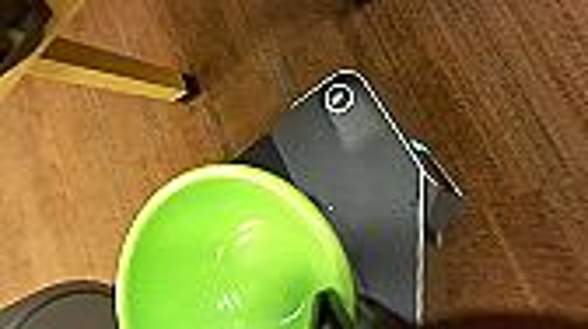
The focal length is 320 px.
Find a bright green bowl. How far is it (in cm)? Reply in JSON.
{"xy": [232, 257], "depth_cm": 16.6}
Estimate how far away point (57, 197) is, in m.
1.665
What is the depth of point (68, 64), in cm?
77.1
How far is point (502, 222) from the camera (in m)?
0.729
